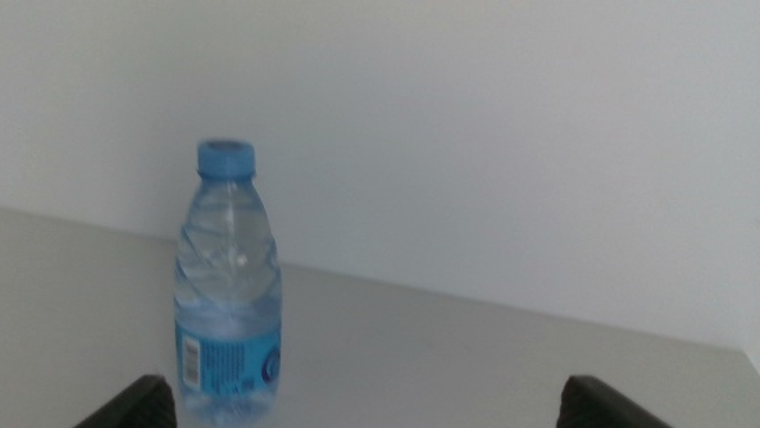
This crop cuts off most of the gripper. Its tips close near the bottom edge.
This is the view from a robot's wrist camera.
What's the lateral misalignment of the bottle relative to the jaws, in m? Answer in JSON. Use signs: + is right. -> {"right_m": -0.068}
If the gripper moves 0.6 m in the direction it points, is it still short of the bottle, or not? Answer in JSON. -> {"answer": false}
